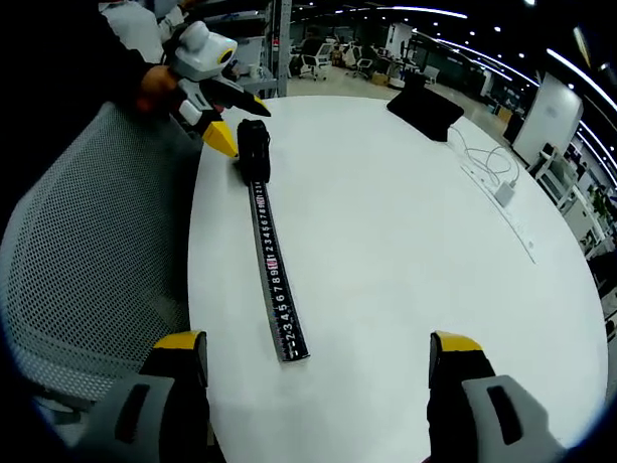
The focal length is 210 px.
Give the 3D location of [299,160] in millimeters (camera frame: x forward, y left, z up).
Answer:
(362, 16, 125)

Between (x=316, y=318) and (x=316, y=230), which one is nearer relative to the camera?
(x=316, y=318)

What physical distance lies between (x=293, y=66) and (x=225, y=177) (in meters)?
4.41

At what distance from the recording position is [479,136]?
2.056ft

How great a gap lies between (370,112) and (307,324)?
0.61 m

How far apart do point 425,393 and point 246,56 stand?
1500mm

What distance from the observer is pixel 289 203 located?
0.29 m

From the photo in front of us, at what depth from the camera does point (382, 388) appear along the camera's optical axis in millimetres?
157

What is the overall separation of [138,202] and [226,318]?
0.592 feet

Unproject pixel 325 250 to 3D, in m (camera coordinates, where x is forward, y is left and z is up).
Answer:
(0.252, -0.020, -0.022)

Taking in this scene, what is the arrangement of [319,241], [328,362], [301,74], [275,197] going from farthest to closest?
1. [301,74]
2. [275,197]
3. [319,241]
4. [328,362]

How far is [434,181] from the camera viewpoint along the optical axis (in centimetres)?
35.8

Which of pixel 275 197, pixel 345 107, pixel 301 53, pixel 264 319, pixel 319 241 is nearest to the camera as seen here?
pixel 264 319

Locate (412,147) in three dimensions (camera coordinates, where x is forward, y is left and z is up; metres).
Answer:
(0.437, -0.245, 0.201)

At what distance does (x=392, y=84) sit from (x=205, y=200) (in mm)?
5115

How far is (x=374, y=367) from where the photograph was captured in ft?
0.56

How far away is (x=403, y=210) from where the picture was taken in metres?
0.30

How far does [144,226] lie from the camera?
20.4 cm

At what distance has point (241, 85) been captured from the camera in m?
0.91

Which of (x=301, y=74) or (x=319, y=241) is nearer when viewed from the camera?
(x=319, y=241)

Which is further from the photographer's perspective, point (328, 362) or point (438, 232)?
point (438, 232)

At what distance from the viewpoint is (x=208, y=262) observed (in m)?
0.23

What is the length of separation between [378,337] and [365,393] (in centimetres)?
6.0
